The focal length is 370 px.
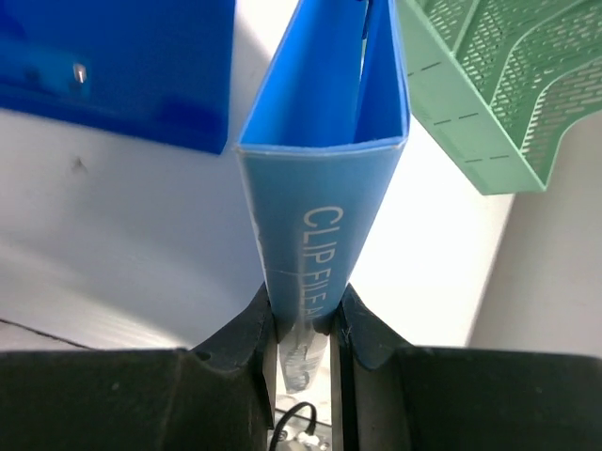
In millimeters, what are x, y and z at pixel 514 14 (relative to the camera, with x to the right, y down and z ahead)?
(298, -306, 523)

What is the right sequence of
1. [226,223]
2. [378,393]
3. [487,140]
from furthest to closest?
[487,140] → [226,223] → [378,393]

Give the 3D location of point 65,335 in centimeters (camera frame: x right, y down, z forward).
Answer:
(-17.5, 7.9, 26.7)

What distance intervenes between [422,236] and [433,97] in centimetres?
17.2

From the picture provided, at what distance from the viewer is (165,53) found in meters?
0.30

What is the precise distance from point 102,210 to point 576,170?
702 mm

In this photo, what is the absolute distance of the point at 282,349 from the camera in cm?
7.9

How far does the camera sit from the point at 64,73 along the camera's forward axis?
26.1 cm

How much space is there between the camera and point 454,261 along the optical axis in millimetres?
522

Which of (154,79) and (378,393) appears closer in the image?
(378,393)

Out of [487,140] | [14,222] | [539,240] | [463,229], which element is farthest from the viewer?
[539,240]

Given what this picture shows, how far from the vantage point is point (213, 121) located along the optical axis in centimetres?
32.3

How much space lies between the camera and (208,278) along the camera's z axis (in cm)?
32.6

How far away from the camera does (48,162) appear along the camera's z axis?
0.26 meters

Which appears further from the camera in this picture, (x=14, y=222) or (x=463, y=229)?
(x=463, y=229)

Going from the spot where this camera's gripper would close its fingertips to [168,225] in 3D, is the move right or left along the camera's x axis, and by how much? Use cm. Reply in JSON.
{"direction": "left", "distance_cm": 11.2}

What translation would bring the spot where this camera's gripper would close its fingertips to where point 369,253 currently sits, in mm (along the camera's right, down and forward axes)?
(76, 6, 282)

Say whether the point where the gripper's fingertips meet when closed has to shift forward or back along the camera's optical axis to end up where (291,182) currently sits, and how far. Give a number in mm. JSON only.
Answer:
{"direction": "back", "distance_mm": 92}

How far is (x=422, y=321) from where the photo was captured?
1.595 feet

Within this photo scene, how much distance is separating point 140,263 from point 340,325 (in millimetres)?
243

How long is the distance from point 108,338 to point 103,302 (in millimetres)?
29

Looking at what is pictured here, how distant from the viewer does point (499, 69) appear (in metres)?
0.56

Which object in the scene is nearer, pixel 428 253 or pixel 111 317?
pixel 111 317

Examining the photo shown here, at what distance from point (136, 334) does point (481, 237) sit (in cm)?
48.6

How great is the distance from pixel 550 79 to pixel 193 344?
637 mm

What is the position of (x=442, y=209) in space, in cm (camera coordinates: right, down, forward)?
(18.7, -2.5, 50.5)

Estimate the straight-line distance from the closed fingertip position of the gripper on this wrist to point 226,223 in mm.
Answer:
201
